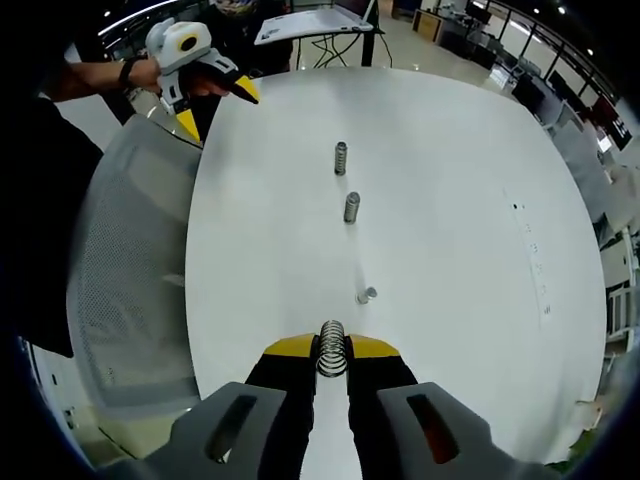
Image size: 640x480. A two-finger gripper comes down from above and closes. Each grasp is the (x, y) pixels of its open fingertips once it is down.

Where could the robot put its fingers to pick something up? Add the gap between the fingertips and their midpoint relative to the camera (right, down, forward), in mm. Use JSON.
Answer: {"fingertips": [[327, 159], [353, 161]], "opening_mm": 37, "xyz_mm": [17, -116, 277]}

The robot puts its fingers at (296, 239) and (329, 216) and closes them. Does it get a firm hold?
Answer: No

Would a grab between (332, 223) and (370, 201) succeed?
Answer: Yes

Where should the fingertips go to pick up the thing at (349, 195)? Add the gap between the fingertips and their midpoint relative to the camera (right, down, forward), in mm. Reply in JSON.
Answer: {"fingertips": [[336, 207], [365, 213]], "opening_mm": 36, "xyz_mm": [27, -41, 253]}

